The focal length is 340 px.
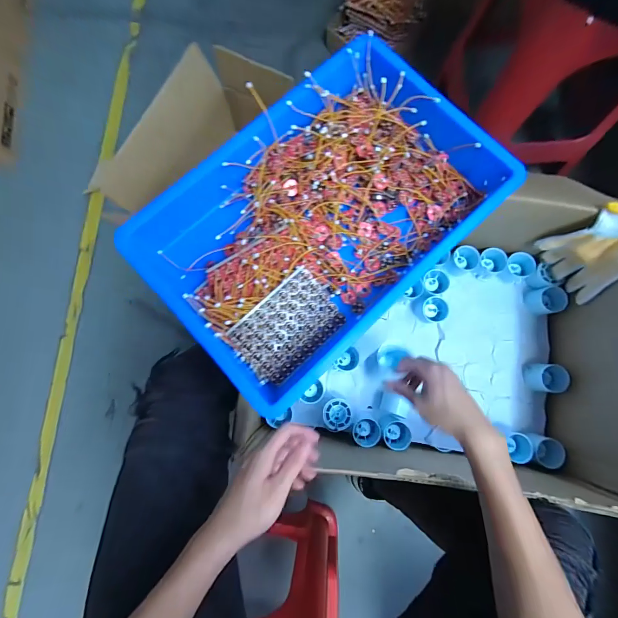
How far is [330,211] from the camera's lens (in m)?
0.49

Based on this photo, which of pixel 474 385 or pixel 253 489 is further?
pixel 474 385

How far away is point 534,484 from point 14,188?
1.48 m

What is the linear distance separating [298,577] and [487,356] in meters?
0.53

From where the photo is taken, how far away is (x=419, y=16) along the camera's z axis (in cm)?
94.6

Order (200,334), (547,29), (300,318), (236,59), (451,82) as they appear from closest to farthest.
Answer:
(200,334) → (300,318) → (547,29) → (236,59) → (451,82)

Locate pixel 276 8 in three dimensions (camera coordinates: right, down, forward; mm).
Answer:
(-97, -905, 1030)

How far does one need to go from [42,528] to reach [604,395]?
1.23 m

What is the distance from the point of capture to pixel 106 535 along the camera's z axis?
0.38 metres

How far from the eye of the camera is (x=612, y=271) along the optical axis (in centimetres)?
53.9

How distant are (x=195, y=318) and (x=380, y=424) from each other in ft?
1.36

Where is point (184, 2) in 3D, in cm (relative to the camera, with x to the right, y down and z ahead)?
(-40.0, -98.3, 109.5)

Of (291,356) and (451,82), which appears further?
(451,82)

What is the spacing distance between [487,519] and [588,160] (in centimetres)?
99.9

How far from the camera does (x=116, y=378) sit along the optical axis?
3.288 feet

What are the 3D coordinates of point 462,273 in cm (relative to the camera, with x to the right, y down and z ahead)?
(30.6, -7.1, 68.4)

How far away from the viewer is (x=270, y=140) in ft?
1.47

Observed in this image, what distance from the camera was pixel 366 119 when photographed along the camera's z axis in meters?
0.47

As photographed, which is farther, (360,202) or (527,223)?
(527,223)

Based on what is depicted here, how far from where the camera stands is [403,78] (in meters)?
0.44

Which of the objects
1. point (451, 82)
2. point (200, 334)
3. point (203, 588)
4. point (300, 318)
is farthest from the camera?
point (451, 82)

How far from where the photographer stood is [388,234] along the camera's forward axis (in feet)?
1.56

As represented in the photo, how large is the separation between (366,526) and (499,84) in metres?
1.02
